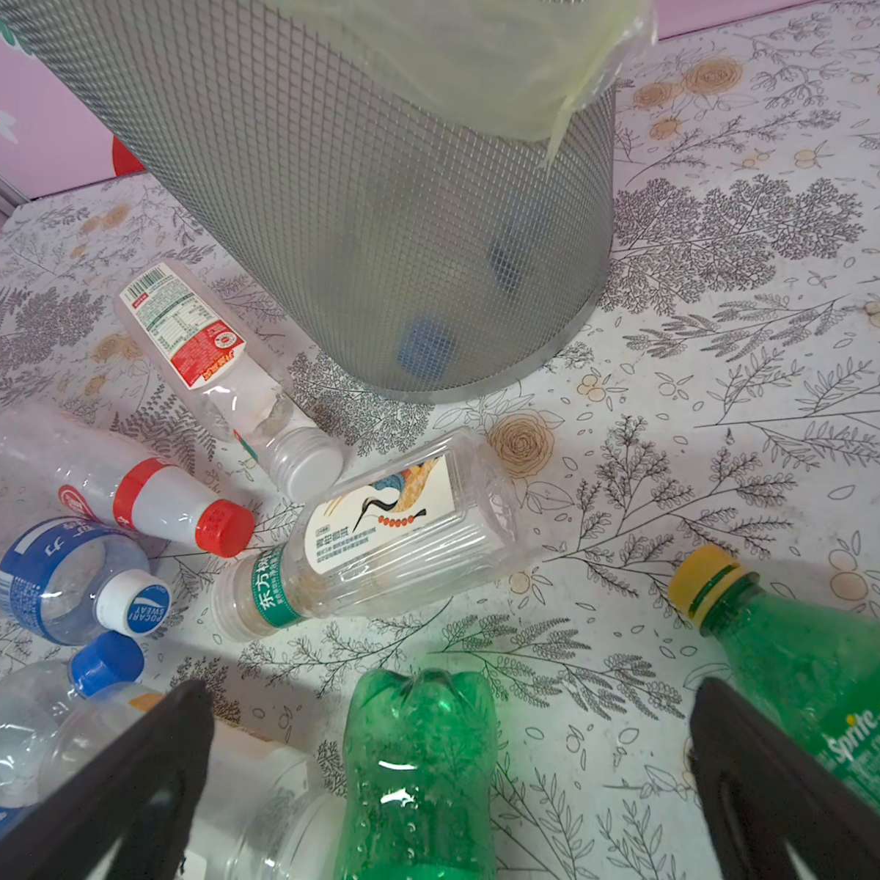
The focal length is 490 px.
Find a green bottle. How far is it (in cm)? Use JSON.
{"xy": [419, 763], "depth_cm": 18.1}
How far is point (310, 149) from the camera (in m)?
0.160
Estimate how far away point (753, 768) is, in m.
0.075
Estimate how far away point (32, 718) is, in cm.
24.6
